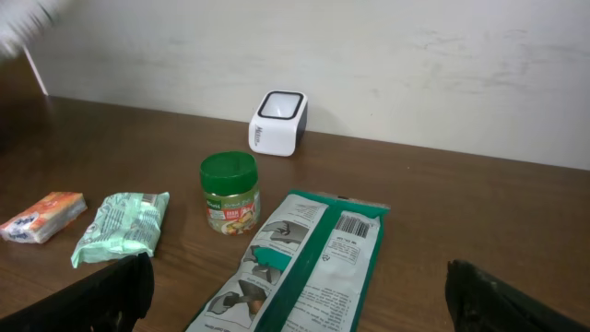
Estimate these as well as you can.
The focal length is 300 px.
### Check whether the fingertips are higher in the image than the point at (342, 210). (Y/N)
N

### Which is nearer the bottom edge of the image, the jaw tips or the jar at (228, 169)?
the jaw tips

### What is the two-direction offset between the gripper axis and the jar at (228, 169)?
left by 0.074 metres, down by 0.074 metres

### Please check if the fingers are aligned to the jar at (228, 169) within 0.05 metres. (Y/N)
N

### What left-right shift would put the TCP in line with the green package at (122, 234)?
left by 0.183 metres

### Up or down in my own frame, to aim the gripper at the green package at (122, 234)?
down

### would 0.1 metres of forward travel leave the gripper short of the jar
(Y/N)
Y

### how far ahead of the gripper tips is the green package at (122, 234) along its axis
0.185 metres

